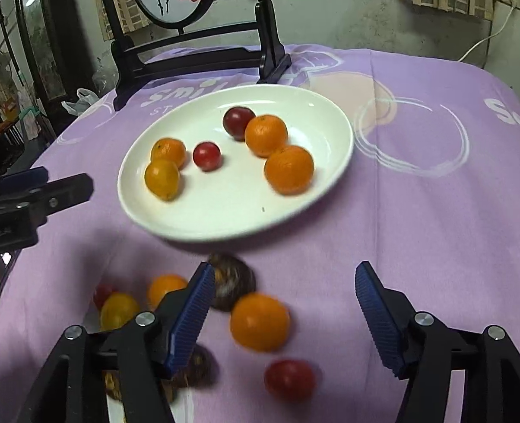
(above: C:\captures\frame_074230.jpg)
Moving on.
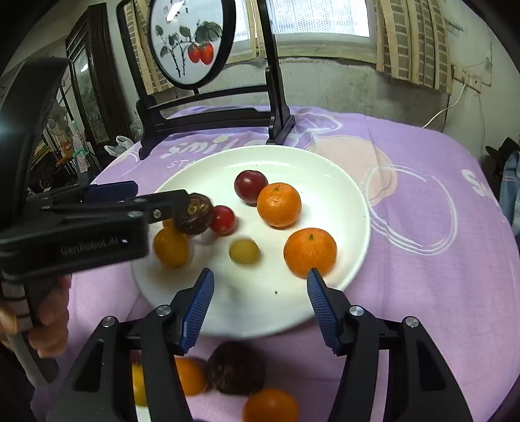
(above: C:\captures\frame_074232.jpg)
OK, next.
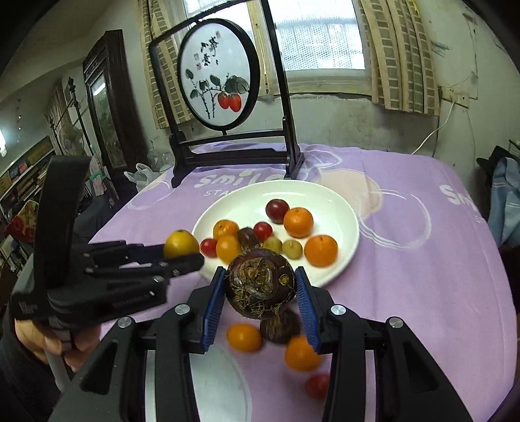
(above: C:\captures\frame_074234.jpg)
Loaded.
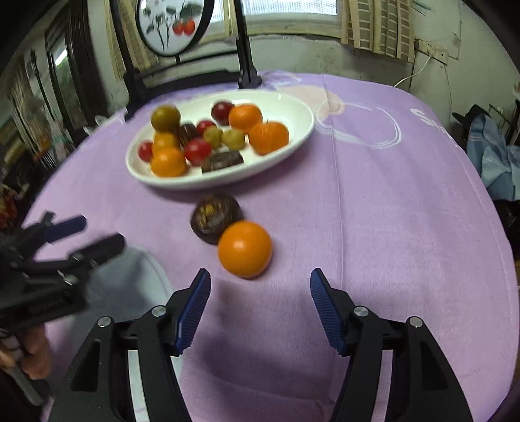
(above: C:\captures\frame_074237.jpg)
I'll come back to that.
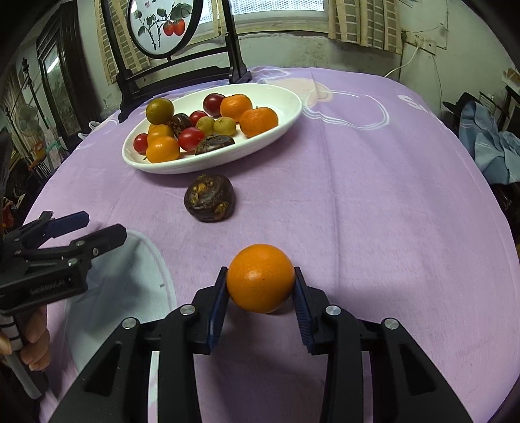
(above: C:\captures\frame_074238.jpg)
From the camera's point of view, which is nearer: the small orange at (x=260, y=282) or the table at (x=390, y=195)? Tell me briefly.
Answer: The small orange, by the look of it.
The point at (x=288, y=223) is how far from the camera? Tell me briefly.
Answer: It's about 15.4 centimeters away.
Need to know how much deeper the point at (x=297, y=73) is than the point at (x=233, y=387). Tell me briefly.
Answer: Roughly 28.2 centimeters.
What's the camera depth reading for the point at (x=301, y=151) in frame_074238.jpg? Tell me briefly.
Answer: The depth is 20.5 centimeters.
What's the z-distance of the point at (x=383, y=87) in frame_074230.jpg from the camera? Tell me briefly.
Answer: The camera is 32.2 centimeters from the point at (x=383, y=87) in frame_074230.jpg.
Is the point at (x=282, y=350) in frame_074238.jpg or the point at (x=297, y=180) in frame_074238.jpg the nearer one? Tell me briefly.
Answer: The point at (x=282, y=350) in frame_074238.jpg, by the look of it.
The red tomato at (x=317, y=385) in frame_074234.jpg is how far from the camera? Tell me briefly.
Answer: Looks like 12.8 centimeters.
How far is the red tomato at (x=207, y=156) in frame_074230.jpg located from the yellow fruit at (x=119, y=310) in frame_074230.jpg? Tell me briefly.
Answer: Somewhere around 17.0 centimeters.
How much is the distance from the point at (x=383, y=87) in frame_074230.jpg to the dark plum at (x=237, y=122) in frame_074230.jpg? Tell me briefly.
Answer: Approximately 21.9 centimeters.
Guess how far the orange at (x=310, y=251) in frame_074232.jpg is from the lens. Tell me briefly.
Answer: Estimated at 14.7 centimeters.
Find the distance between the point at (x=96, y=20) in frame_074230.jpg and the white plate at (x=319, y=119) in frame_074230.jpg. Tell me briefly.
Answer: Somewhere around 155.1 centimeters.
